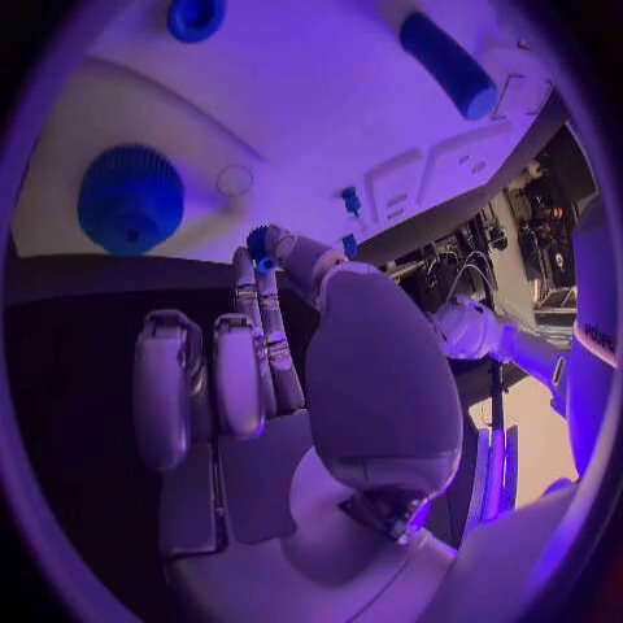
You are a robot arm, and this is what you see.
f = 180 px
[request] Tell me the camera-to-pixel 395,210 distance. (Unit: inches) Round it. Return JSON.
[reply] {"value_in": 8}
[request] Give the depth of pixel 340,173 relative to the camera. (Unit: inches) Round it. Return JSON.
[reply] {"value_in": 5}
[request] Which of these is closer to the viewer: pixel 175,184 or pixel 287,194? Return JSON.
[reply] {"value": "pixel 175,184"}
